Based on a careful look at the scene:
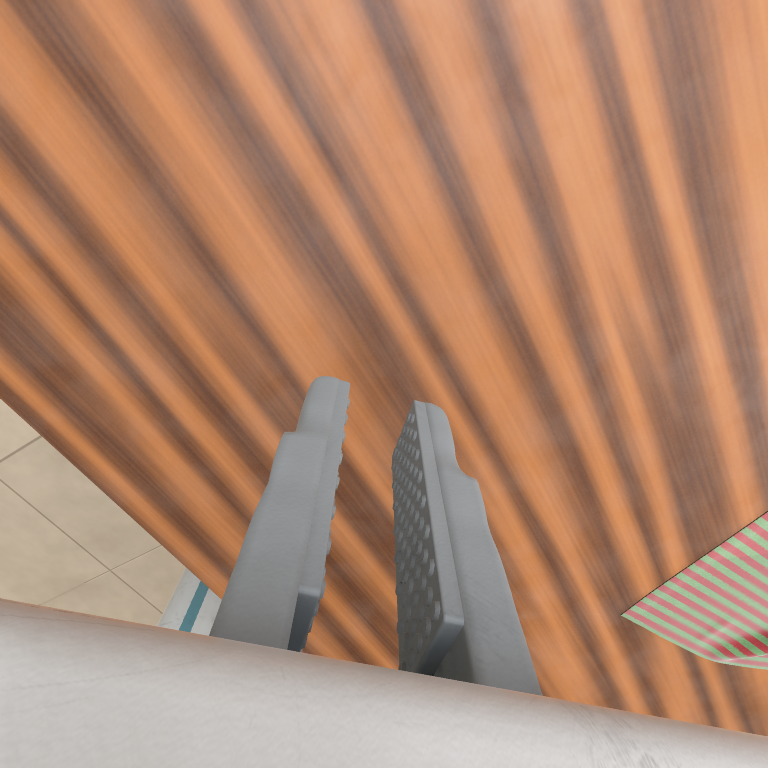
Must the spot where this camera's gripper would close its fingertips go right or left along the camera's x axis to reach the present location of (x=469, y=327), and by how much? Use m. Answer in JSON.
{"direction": "right", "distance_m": 0.068}

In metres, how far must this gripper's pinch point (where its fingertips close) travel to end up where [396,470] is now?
0.031

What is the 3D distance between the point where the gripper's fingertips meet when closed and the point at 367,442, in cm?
23.4

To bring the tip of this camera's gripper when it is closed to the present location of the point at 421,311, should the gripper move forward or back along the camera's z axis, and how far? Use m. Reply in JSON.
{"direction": "forward", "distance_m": 0.178}

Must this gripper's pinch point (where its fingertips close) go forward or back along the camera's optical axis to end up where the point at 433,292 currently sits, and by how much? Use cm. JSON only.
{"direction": "forward", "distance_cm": 17.2}

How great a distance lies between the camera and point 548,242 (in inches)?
11.89

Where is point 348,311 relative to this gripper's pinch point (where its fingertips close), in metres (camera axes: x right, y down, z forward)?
(-0.023, -0.058, 0.178)

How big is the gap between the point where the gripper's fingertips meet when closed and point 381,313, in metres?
0.187

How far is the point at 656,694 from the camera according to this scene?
0.539 meters

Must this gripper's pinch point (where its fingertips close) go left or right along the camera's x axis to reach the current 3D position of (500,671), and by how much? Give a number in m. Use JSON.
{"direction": "right", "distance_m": 0.020}

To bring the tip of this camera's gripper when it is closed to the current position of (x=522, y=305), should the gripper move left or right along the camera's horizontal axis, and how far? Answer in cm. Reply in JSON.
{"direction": "right", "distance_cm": 10.5}

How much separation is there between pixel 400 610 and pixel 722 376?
37.3cm

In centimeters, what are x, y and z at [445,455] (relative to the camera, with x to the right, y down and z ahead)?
(1.5, 1.7, 10.6)

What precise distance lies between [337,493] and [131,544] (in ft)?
4.614

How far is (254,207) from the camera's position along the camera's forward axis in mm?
293

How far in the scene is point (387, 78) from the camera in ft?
0.855

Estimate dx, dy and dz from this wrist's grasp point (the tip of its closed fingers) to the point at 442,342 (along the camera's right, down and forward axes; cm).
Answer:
(4.8, -3.6, 18.9)

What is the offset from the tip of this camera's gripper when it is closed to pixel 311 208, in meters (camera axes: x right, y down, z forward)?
(-0.045, -0.121, 0.147)

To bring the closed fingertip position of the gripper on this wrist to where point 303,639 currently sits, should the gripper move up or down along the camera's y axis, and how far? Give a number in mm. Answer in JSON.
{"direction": "down", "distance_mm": 36}

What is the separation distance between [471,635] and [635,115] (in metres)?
0.319
